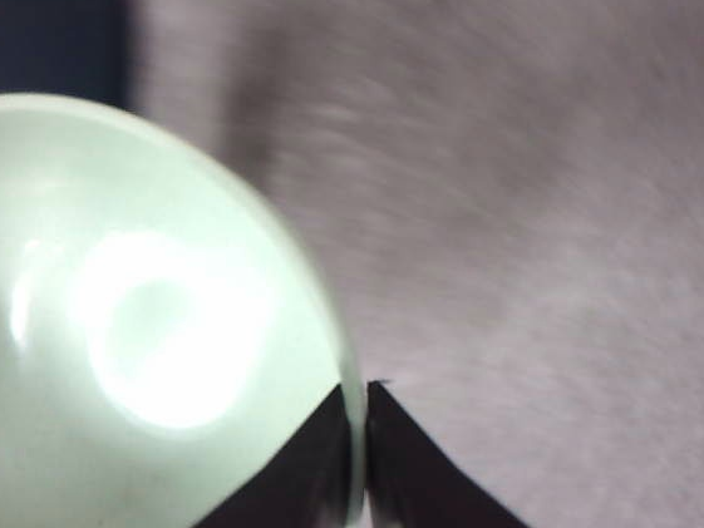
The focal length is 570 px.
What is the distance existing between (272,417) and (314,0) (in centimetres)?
16.1

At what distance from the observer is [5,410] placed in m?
0.15

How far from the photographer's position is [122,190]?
0.447ft

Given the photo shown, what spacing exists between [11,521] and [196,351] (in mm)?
60

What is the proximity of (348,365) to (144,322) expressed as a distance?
0.07 meters

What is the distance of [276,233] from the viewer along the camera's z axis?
11.2 centimetres

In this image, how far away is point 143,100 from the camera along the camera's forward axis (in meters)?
0.24

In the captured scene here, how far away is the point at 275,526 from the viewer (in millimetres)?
72

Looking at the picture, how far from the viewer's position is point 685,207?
7.96 inches

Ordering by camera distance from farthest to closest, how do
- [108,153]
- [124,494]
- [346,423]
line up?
[124,494] → [108,153] → [346,423]

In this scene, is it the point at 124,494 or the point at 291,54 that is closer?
the point at 124,494

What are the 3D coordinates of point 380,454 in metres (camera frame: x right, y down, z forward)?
(0.005, 0.032, 0.094)

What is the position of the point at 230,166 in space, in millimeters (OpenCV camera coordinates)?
(-51, -41, 240)

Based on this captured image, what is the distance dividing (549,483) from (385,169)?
0.14m

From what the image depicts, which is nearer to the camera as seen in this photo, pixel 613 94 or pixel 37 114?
pixel 37 114

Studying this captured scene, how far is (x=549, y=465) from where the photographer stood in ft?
0.74

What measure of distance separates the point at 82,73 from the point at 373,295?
6.14 inches

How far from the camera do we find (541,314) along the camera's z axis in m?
0.22

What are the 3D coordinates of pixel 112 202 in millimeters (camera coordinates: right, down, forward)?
(-58, -15, 140)

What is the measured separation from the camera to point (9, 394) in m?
0.15

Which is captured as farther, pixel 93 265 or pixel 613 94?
pixel 613 94

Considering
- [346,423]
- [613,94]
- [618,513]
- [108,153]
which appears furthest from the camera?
[618,513]

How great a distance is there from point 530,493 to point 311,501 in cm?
18.1
